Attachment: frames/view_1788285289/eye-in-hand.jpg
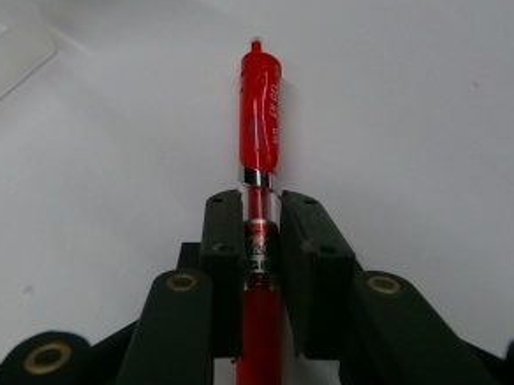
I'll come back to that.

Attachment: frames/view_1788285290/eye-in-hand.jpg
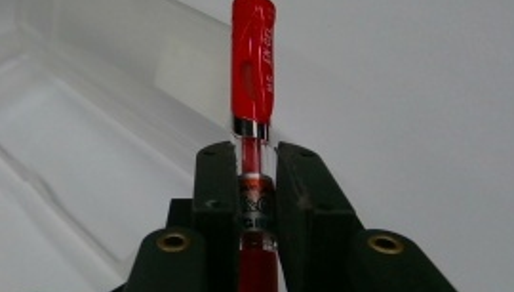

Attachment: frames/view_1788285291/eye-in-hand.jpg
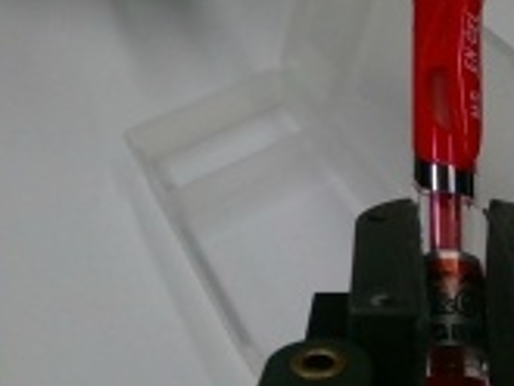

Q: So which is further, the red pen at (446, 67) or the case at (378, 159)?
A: The case.
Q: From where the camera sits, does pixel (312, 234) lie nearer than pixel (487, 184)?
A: No.
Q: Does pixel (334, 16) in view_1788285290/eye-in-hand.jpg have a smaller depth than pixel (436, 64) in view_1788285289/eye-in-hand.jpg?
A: No.
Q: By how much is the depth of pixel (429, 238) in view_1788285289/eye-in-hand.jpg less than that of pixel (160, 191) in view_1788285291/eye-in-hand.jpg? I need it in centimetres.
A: 16.1cm.
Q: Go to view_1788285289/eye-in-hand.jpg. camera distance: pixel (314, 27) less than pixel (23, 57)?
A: No.
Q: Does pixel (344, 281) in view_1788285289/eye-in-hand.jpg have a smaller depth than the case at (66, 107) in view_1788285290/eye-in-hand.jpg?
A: Yes.
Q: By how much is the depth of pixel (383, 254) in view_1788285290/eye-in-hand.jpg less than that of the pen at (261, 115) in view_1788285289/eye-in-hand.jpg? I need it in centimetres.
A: 4.2cm.
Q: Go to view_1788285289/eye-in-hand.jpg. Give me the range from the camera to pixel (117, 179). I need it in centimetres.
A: 12.2cm.
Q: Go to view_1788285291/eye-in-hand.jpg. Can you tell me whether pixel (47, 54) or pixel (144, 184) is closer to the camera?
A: Pixel (144, 184).
